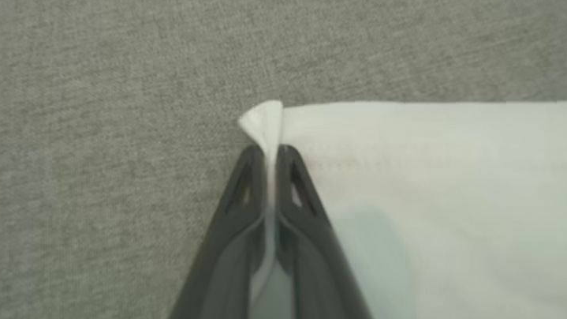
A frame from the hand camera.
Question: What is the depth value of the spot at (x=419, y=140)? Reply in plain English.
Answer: The spot at (x=419, y=140) appears at a camera distance of 9.7 centimeters.

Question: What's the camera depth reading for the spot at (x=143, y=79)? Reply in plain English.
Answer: As far as I can tell, the spot at (x=143, y=79) is 10.0 centimeters from the camera.

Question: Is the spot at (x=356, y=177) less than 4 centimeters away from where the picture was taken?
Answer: nope

